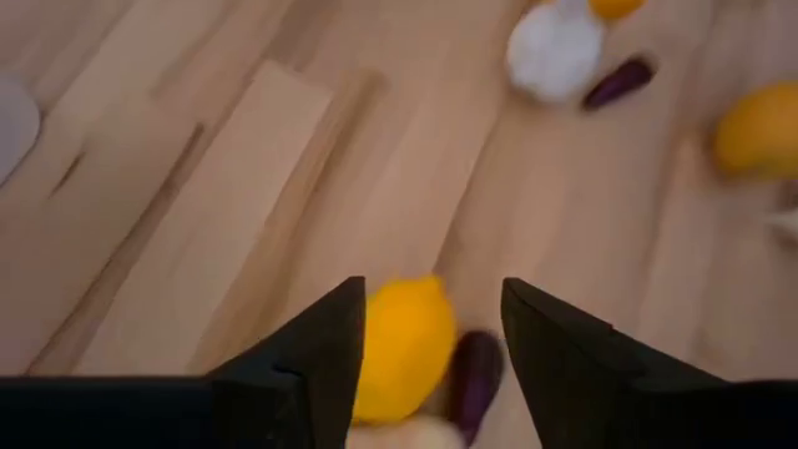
Tell me the sideways distance I'd have to cover to line up with the yellow lemon-like fruit seen at (412, 329). In cm, please. -> 0.6 cm left
how far do the fingers have to go forward to get to the yellow lemon-like fruit seen at (412, 329)
In cm, please. -> 5.2 cm
